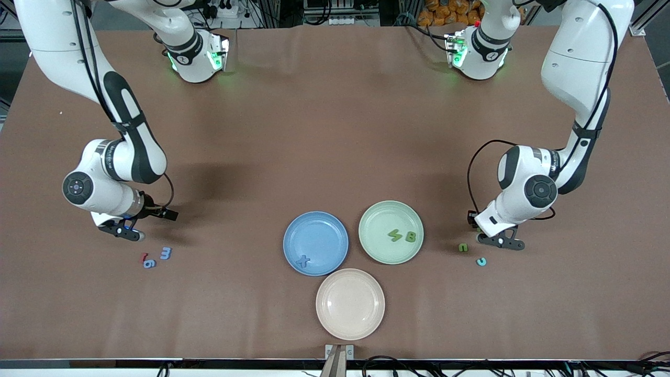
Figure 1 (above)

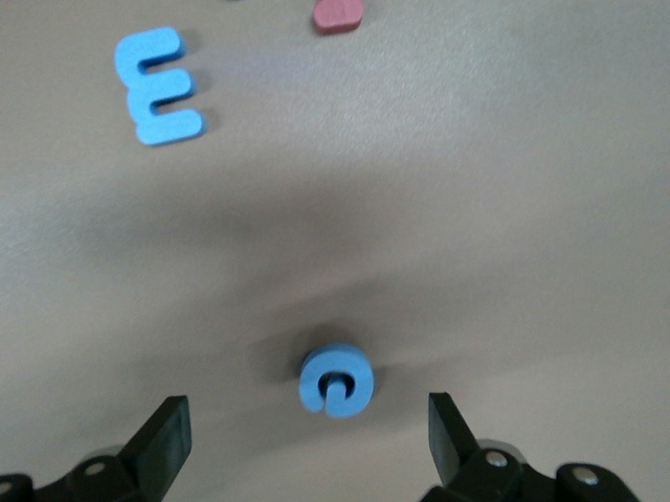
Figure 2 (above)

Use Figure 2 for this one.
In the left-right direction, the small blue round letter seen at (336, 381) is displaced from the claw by 1.1 cm to the right.
